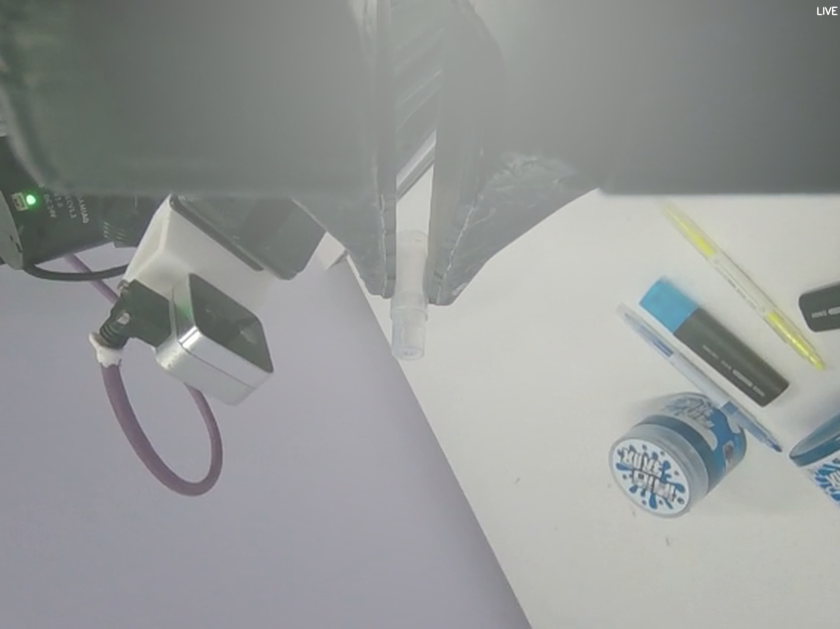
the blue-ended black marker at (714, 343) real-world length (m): 0.10
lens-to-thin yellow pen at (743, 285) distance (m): 0.36
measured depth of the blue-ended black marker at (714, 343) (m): 0.38
